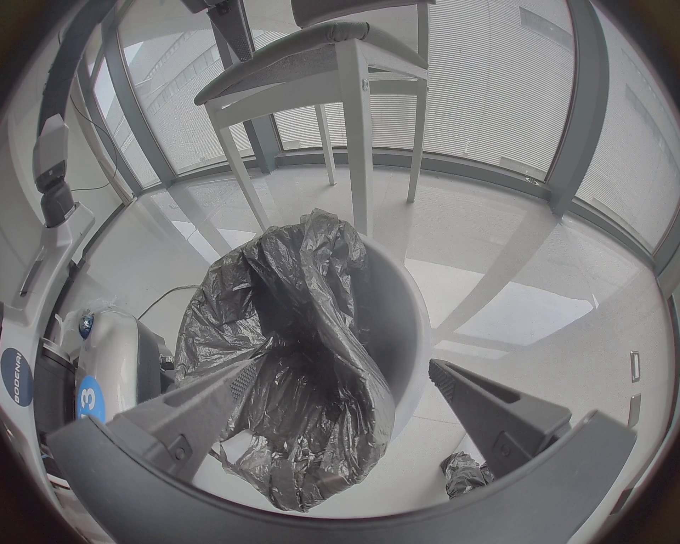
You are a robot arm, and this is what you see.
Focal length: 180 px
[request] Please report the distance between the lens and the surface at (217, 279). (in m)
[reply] 0.177
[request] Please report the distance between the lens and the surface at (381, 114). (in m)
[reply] 0.656
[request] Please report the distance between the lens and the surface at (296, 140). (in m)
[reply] 0.885
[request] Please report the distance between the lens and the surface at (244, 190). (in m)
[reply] 0.425
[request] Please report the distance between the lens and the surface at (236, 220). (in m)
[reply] 0.686
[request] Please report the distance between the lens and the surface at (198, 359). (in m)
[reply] 0.134
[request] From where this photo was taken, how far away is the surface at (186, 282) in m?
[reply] 0.523
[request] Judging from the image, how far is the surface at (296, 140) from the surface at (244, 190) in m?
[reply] 0.698
